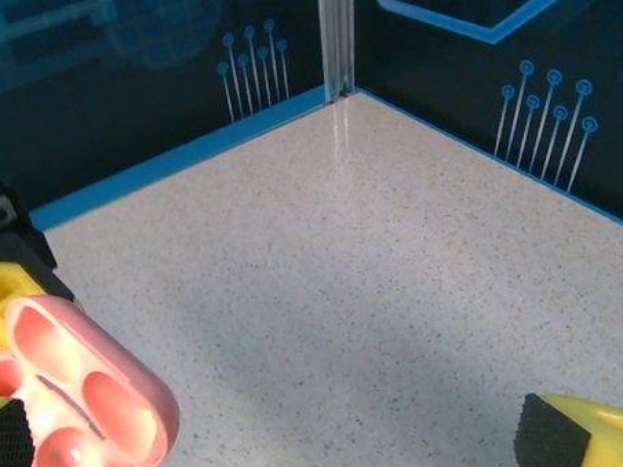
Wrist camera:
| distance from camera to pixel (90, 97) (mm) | 716 |
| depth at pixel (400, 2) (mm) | 785 |
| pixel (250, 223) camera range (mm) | 676 |
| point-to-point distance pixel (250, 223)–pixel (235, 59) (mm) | 301 |
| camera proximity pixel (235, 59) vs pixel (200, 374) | pixel (200, 374) |
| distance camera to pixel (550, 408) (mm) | 87 |
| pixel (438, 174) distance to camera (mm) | 727 |
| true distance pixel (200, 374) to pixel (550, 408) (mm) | 464 |
